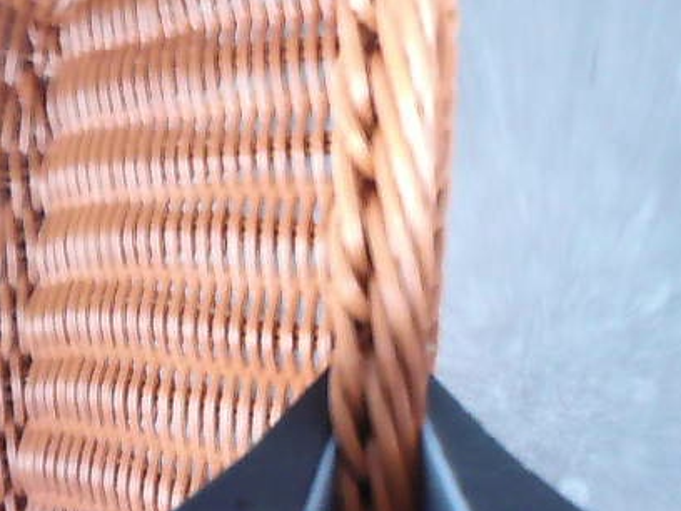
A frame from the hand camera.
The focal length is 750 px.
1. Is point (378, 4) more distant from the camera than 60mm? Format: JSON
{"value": true}
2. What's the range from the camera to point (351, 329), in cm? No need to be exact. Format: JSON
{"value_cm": 10}
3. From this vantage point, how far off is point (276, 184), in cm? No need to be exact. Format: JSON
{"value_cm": 20}
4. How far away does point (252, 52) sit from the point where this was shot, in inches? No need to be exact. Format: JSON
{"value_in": 8}
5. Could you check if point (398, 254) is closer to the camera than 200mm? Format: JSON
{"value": true}
